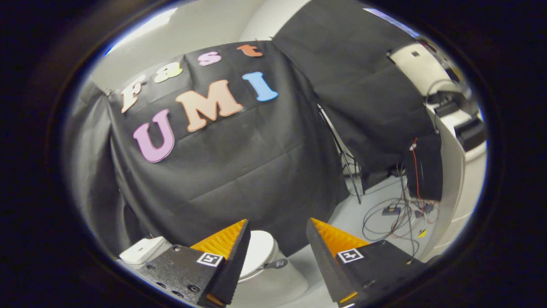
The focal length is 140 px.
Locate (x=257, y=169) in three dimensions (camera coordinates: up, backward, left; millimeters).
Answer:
(-90, -719, 80)

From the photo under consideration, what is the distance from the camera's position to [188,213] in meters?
0.577

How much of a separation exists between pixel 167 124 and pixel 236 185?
0.593 metres

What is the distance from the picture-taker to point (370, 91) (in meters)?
0.690

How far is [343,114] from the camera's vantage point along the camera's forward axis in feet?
3.029

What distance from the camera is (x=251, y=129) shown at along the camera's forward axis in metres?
0.775

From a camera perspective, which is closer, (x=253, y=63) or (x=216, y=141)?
(x=216, y=141)

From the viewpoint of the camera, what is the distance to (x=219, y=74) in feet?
2.726

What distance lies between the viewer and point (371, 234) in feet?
1.235

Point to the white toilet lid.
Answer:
(258, 251)

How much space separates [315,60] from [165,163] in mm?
1362

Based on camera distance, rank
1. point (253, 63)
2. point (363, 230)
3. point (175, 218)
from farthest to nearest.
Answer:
1. point (253, 63)
2. point (175, 218)
3. point (363, 230)

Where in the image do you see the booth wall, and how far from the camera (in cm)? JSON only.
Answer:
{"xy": [241, 172], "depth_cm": 69.6}

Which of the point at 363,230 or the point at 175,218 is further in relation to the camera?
the point at 175,218

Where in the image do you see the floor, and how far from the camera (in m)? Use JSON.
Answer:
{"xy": [368, 202], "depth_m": 0.634}

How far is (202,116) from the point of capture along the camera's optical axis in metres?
0.728

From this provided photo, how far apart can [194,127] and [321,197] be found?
887mm

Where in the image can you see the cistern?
(144, 251)

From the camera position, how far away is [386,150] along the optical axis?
80.0 centimetres

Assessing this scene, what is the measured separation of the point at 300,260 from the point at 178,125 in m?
1.037

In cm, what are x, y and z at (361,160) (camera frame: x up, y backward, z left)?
(-5.6, -96.0, -69.1)
